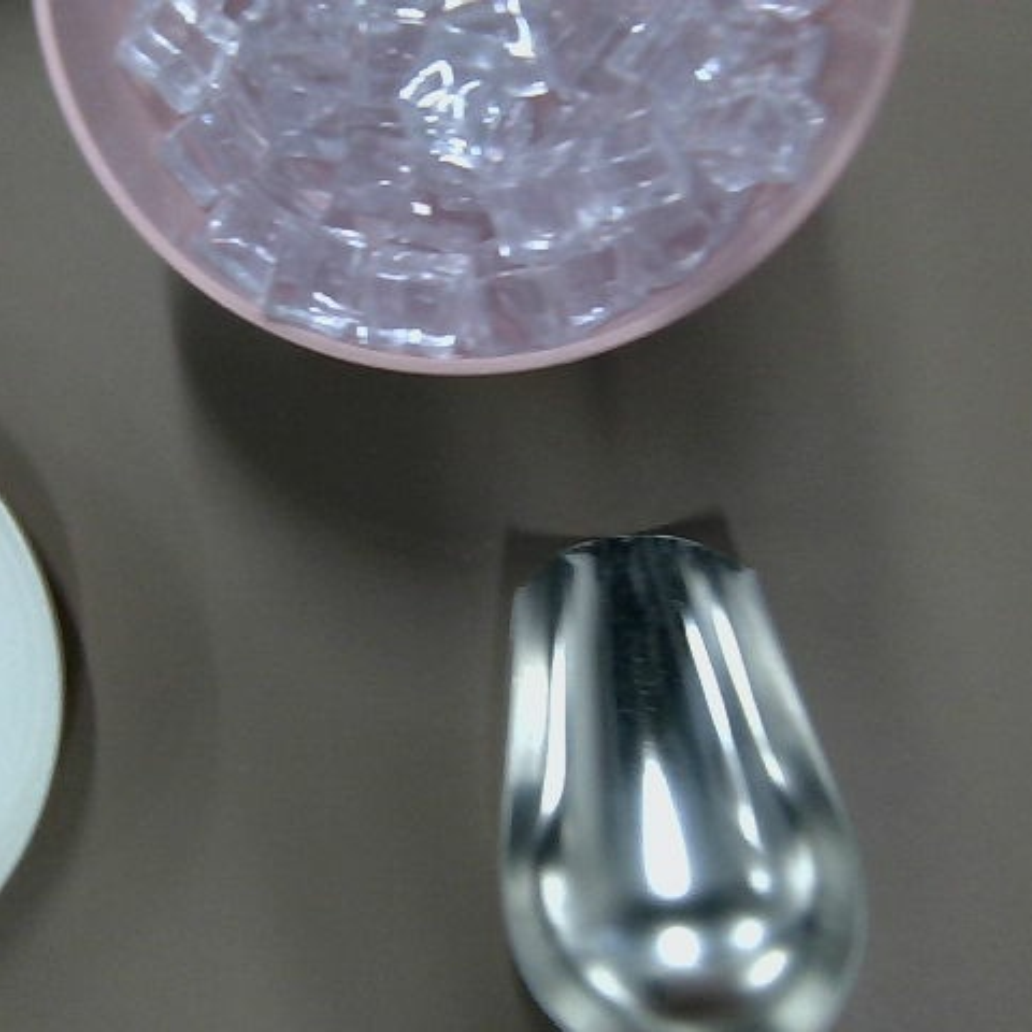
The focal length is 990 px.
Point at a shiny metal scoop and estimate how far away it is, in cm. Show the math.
Location: (686, 893)
Endpoints: (506, 783), (833, 783)
Size in the image = 833 - 506 = 327 px
Real size ≈ 9.6 cm
Distance = focal length · real size / size in the image = 990 · 9.6 / 327 = 29.1 cm
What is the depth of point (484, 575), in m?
0.319
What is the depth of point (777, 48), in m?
0.243
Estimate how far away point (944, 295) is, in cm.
31.0
